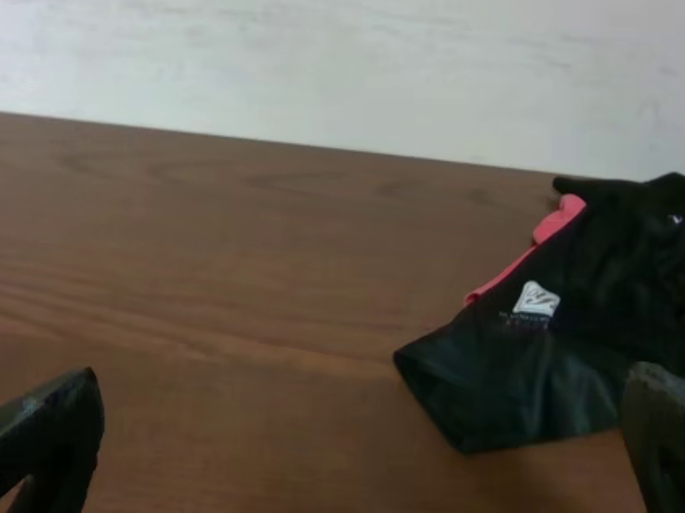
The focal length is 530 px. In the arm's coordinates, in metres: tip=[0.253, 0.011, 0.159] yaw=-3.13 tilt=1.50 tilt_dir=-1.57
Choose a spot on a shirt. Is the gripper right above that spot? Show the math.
Shirt: pixel (656, 318)
Spot straight below the gripper: below the image
Gap right in the image ≈ 0.214 m
Gap up in the image ≈ 0.220 m
Image right, in the arm's axes = (cos(yaw), sin(yaw)) = (cos(-3.13), sin(-3.13)) = (-1.000, -0.012)
Image up, in the arm's axes = (-sin(yaw), cos(yaw)) = (0.012, -1.000)
Move = gap right · image right + gap up · image up = 0.214 · (-1.000, -0.012) + 0.220 · (0.012, -1.000) = (-0.211, -0.223) m
New position = tip + move = (0.253, 0.011) + (-0.211, -0.223) = (0.042, -0.212) m
Distance to move = √((-0.211)² + (-0.223)²) = 0.307 m
Lined up (within 0.02 m)? 0.307 ≥ 0.02, so no
